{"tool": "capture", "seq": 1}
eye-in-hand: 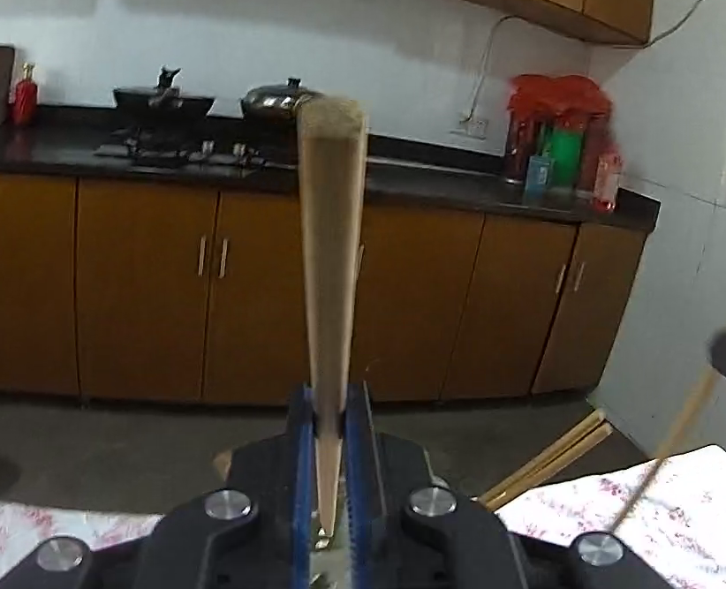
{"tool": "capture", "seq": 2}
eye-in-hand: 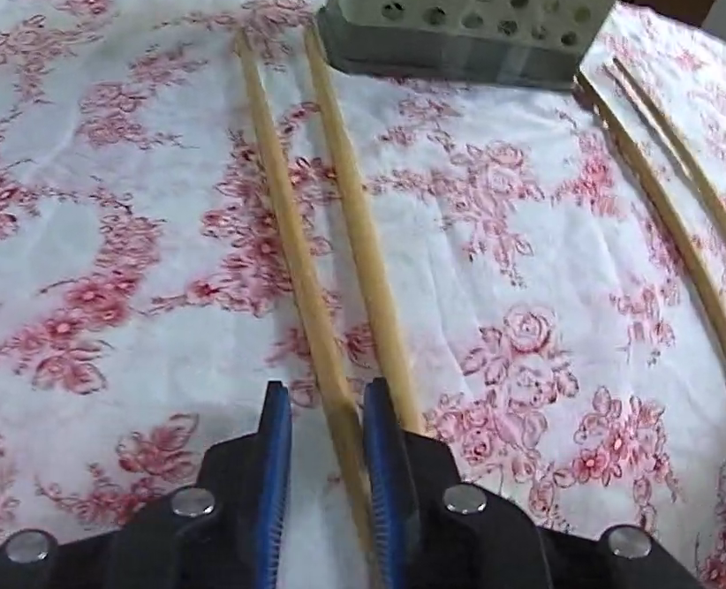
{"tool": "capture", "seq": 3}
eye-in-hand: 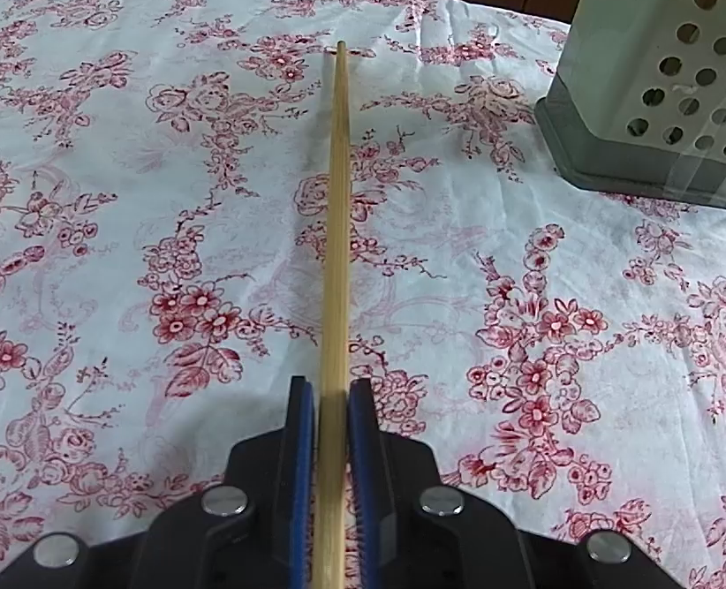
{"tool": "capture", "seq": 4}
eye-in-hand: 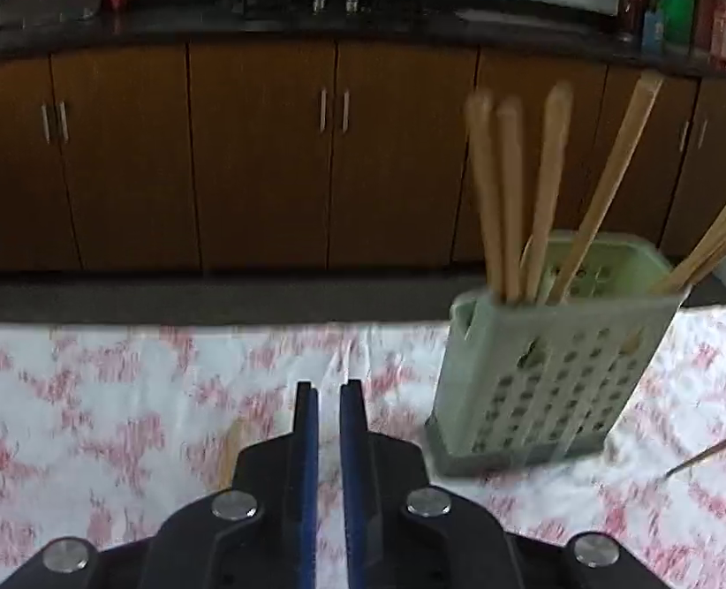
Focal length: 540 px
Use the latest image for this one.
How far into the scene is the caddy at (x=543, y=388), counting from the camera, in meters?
0.30
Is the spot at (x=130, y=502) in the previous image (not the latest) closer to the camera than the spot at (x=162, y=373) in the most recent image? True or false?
true
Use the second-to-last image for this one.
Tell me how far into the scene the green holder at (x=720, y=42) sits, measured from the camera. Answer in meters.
0.14
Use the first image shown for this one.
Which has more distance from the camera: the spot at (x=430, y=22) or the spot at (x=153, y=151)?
spot at (x=430, y=22)
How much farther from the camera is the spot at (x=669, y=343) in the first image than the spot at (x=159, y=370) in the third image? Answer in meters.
1.62
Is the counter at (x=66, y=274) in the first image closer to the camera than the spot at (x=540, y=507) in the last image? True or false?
false
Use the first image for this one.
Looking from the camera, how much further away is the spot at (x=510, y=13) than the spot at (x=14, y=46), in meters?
0.48
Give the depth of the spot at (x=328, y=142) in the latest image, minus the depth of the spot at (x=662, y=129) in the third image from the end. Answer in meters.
1.13
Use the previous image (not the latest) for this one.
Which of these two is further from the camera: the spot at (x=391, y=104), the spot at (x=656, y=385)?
spot at (x=391, y=104)
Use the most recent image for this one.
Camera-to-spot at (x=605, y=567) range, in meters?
0.07
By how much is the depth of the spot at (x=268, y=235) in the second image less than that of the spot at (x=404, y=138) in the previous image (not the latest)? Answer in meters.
0.04
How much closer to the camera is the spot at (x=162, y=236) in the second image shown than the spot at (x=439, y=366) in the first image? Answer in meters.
1.63
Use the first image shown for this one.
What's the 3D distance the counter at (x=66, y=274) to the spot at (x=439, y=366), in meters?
1.18
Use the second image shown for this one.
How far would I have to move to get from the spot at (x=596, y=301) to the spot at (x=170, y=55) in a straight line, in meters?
0.19
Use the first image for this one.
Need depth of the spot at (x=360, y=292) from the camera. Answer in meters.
1.58
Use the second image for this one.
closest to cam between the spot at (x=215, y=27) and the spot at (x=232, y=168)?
spot at (x=232, y=168)
